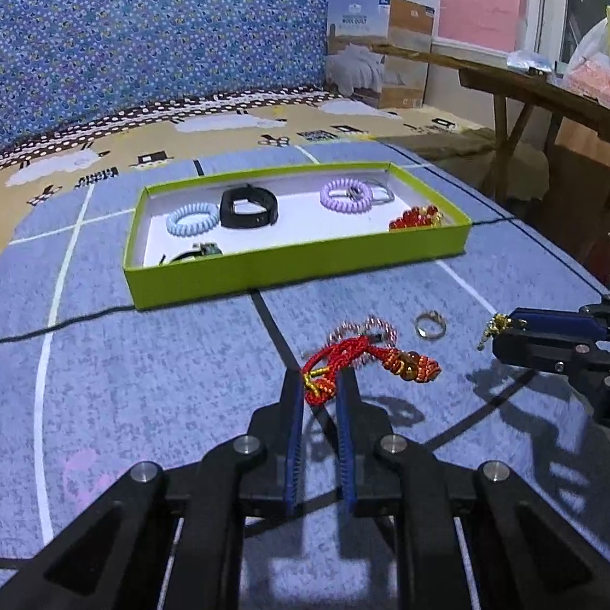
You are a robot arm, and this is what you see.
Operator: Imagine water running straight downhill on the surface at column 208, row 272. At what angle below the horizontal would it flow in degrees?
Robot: 90
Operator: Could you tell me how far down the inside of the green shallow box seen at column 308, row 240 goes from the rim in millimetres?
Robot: 31
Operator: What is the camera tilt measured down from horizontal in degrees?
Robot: 43
